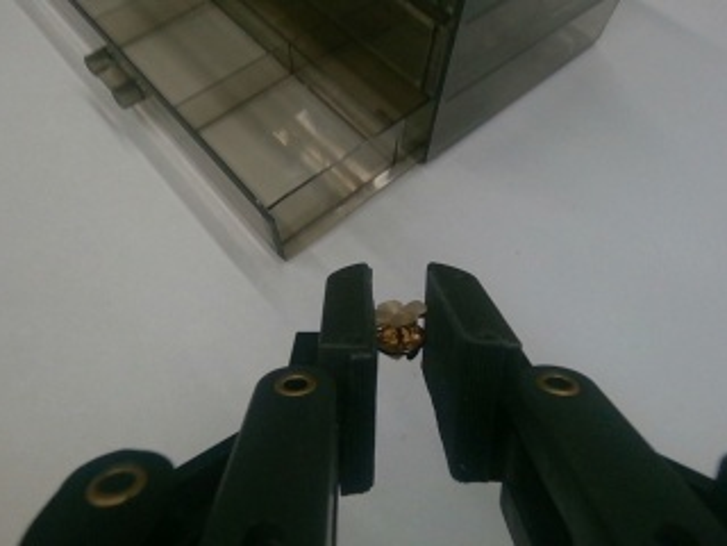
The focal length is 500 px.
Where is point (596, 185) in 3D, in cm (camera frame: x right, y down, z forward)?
(10.4, -3.9, 22.5)

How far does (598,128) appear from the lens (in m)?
0.24

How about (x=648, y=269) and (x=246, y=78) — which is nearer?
(x=648, y=269)

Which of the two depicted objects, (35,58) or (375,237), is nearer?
(375,237)

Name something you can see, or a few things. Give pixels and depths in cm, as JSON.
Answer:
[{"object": "small gold-coloured trinket", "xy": [400, 326], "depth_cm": 9.5}]

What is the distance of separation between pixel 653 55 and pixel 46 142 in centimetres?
30.8

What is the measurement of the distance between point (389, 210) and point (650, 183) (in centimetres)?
12.1

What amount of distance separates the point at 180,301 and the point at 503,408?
144mm

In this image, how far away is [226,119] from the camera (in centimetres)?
22.6

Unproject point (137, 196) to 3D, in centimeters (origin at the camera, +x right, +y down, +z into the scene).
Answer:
(-9.6, -3.2, 20.6)

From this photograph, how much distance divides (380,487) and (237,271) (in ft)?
0.31

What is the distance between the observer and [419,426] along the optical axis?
0.17m

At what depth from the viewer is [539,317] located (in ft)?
0.63

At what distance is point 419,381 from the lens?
179 millimetres

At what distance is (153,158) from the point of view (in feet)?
0.71

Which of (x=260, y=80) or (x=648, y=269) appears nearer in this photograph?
(x=648, y=269)

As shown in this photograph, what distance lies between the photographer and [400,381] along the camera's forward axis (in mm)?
178

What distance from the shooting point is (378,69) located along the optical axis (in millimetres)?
204
